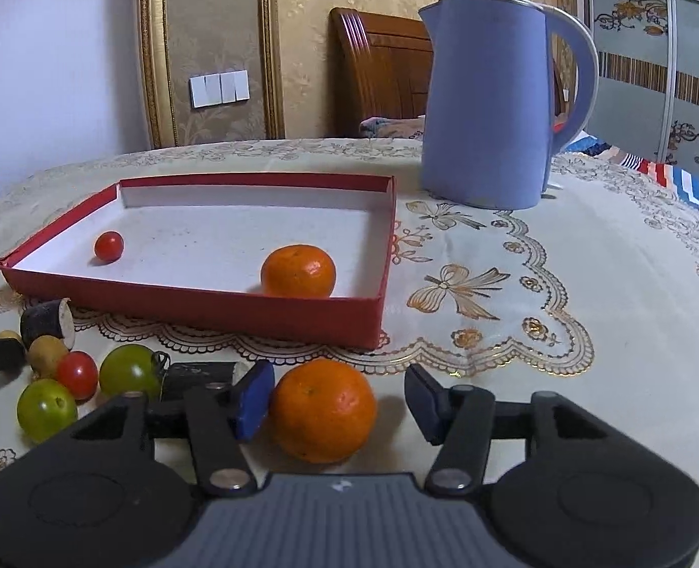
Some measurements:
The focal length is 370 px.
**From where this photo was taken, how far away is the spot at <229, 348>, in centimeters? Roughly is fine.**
Somewhere near 20 centimeters.

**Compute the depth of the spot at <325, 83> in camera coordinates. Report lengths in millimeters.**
Depth: 1156 millimeters.

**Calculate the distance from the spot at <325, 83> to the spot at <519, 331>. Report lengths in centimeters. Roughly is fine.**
The distance is about 120 centimeters.

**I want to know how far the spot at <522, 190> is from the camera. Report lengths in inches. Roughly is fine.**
14 inches, roughly.

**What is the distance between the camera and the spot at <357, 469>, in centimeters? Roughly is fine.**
Looks like 14 centimeters.

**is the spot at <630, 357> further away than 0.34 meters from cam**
no

